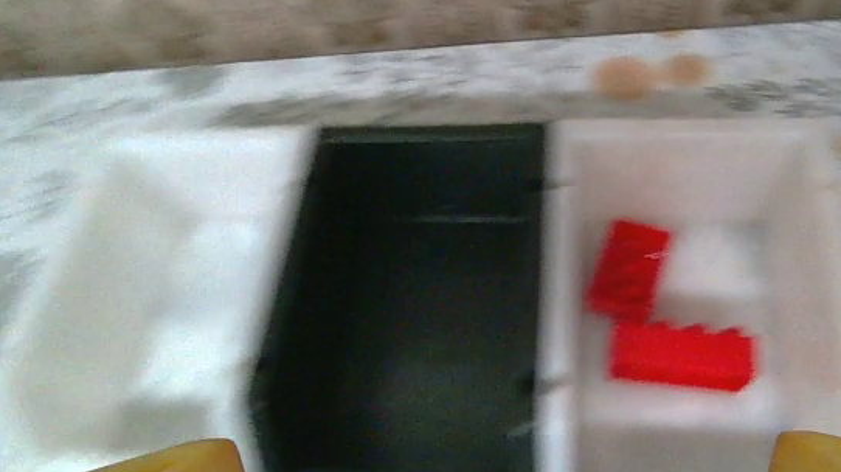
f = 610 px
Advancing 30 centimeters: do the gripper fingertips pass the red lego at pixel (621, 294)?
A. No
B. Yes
B.
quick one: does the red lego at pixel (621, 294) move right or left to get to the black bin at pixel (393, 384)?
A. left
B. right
A.
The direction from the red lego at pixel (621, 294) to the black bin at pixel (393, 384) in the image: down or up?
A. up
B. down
B.
